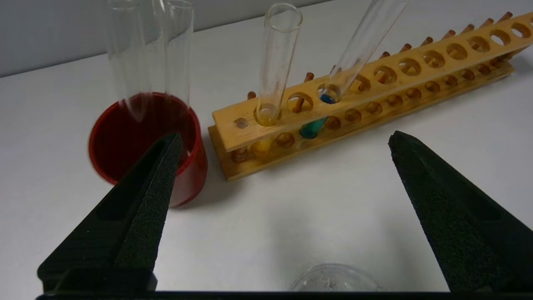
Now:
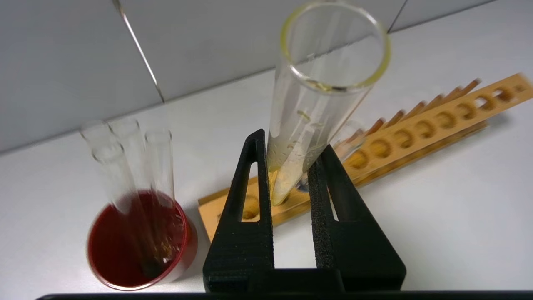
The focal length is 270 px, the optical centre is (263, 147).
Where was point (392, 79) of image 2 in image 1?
[412, 24]
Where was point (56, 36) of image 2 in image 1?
out of view
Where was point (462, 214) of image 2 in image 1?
[487, 155]
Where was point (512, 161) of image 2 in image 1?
out of view
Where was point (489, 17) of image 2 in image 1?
out of view
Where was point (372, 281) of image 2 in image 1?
on the gripper
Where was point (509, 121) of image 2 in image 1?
out of view
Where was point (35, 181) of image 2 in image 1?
[34, 106]
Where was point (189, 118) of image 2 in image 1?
[199, 51]
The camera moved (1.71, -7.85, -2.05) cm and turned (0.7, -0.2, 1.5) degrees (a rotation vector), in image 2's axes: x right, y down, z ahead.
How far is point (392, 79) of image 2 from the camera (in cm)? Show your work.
Same point in image 1: (412, 24)
Lens distortion: small
Without the rotation = (412, 24) rotated by (-0.7, 0.2, -1.5) degrees = (409, 24)
Disparity in y = 24 − 79 = -55 px
Pixels from centre = 24 − 147 = -123 px
Depth = (focal length × move down − pixels from centre × move ahead) / disparity = (270 × (-7.85) − (-123) × (-2.05)) / (-55) = (-2119.5 − 252.15) / (-55) = -2371.65 / (-55) = 43.1 cm
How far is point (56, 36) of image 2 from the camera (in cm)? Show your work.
Same point in image 1: out of view, so can't triangulate
Depth by eye ≈ 25.5 cm
